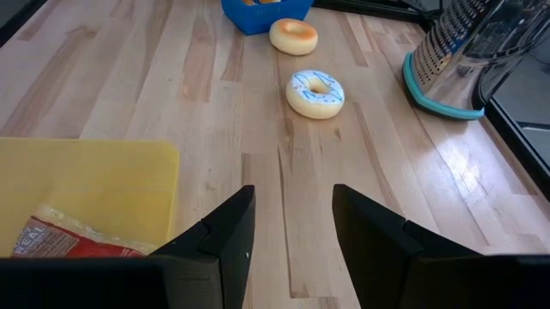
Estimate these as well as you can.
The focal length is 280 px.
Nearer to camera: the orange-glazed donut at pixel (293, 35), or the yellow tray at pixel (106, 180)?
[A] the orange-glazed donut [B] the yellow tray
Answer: [B]
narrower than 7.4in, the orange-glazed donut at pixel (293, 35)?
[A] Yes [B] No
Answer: [A]
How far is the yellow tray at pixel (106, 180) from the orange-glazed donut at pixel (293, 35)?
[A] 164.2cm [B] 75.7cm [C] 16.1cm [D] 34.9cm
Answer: [D]
